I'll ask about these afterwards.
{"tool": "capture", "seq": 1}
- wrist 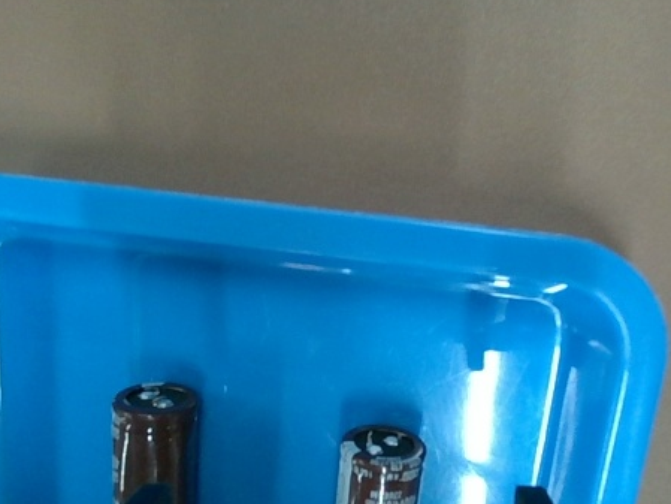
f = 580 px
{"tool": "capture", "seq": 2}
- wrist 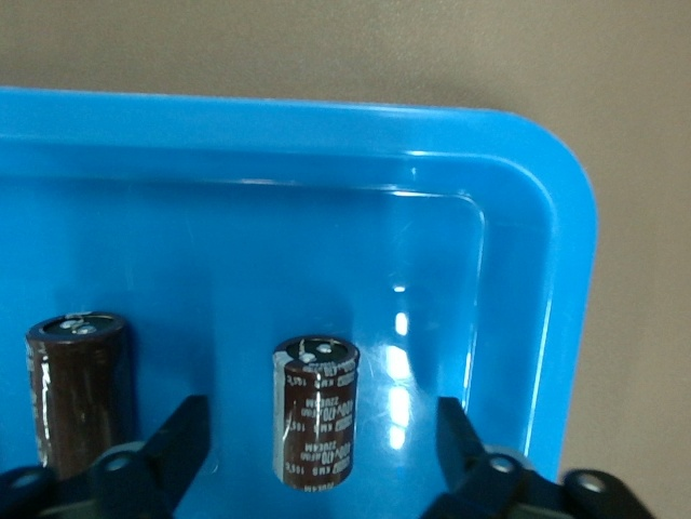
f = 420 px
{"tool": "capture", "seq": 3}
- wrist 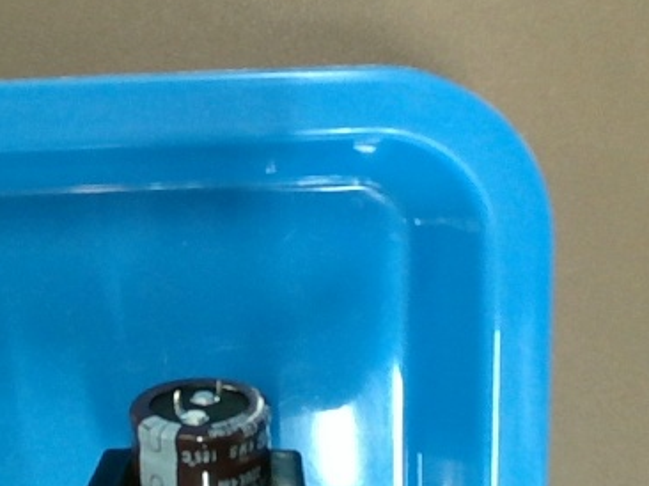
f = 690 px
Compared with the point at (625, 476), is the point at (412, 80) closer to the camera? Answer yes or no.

yes

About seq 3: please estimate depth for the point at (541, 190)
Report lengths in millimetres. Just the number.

146

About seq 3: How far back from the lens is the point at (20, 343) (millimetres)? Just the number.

166

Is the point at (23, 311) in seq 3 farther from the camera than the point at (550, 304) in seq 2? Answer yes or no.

yes

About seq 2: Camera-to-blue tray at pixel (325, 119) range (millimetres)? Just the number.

117

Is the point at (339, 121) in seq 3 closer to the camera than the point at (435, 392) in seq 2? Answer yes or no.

yes

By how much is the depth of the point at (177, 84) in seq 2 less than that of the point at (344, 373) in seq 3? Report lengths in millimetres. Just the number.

32

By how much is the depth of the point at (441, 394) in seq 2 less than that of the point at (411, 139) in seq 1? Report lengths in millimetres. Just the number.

35

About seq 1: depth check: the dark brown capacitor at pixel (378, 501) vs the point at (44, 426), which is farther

point at (44, 426)

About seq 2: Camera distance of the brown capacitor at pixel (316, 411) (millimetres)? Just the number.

135

